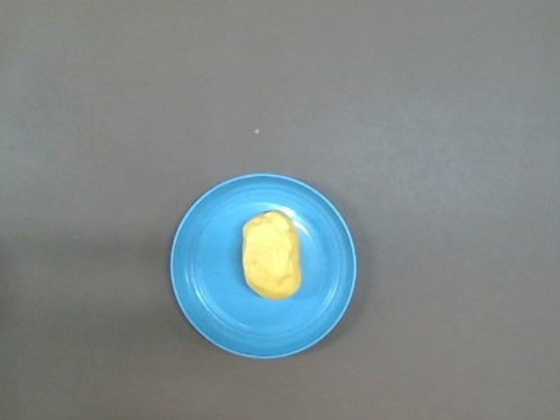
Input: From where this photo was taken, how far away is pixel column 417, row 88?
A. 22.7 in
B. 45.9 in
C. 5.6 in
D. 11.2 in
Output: A. 22.7 in
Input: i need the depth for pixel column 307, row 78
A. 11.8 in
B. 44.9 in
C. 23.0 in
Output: C. 23.0 in
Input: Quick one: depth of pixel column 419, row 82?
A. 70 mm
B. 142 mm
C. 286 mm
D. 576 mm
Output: D. 576 mm
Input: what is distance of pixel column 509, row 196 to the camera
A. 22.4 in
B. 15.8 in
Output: A. 22.4 in
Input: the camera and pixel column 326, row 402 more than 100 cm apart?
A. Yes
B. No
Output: B. No
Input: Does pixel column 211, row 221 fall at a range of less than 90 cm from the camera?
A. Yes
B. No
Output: A. Yes
